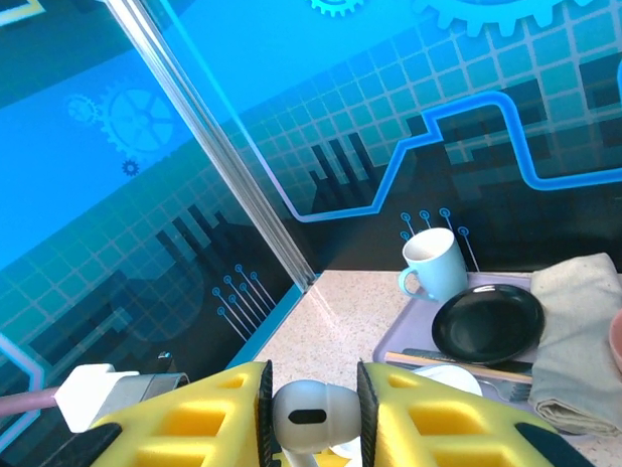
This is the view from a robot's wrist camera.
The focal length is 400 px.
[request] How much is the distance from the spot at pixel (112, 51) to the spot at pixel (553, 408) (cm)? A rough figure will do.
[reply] 85 cm
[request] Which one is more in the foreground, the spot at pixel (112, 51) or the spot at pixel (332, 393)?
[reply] the spot at pixel (332, 393)
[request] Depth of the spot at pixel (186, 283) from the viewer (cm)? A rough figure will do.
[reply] 78 cm
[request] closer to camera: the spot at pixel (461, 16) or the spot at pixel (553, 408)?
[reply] the spot at pixel (553, 408)
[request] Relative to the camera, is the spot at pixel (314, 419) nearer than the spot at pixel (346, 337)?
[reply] yes
